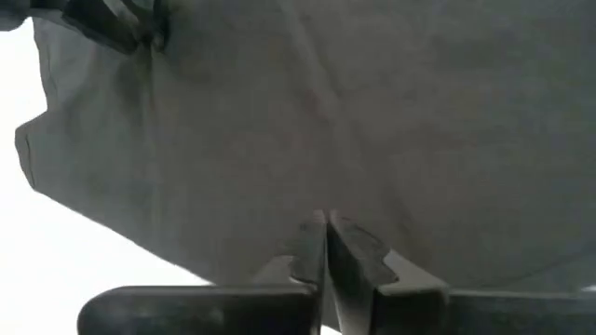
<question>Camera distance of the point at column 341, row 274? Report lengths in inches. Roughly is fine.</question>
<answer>3</answer>
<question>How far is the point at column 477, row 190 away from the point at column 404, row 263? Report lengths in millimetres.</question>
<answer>92</answer>
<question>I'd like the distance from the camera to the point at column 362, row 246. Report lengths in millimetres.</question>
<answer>76</answer>
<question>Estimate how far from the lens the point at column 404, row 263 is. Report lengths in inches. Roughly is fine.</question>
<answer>3</answer>
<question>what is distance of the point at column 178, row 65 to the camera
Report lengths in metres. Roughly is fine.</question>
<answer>0.23</answer>
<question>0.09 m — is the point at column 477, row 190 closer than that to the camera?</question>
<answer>no</answer>
